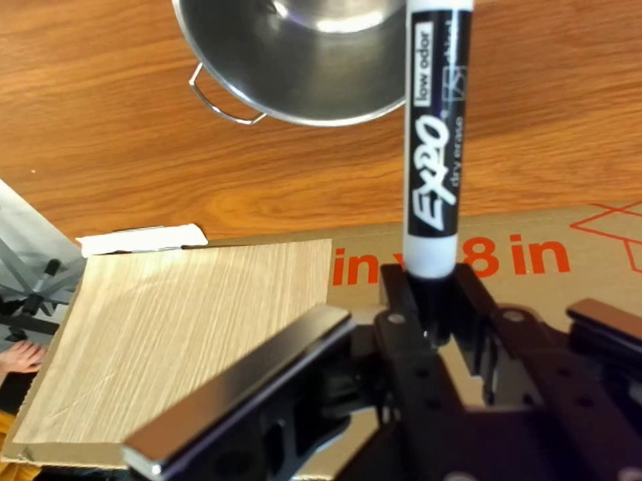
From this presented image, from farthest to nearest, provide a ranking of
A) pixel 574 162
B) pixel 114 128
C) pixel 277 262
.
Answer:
pixel 277 262
pixel 114 128
pixel 574 162

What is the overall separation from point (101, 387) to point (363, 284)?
203 mm

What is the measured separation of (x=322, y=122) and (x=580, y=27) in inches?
5.30

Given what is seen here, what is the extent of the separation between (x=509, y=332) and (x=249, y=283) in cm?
28.3

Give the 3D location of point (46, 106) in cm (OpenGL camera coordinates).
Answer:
(-16.9, 8.3, -31.2)

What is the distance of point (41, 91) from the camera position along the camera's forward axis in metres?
0.303

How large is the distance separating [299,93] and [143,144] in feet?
0.509

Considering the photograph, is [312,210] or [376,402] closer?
[376,402]

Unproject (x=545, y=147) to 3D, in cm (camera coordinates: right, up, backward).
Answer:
(13.4, 5.6, -28.6)

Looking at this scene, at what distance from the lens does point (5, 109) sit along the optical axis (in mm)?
320

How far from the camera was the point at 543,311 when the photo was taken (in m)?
0.295

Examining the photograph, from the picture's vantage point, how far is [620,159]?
0.938ft

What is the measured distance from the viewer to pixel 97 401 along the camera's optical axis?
14.02 inches

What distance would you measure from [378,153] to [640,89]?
146mm

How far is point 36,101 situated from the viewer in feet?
1.018

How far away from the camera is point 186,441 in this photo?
3.34 inches

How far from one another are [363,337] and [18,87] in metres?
0.287

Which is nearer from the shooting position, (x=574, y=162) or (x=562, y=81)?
(x=562, y=81)

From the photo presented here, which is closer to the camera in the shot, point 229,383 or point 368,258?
point 229,383

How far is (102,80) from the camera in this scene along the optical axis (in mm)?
291

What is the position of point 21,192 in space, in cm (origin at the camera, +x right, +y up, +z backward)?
(-22.6, 3.7, -38.4)

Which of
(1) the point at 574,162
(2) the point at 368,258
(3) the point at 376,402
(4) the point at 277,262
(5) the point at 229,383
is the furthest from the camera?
(4) the point at 277,262

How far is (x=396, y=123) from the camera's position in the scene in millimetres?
287
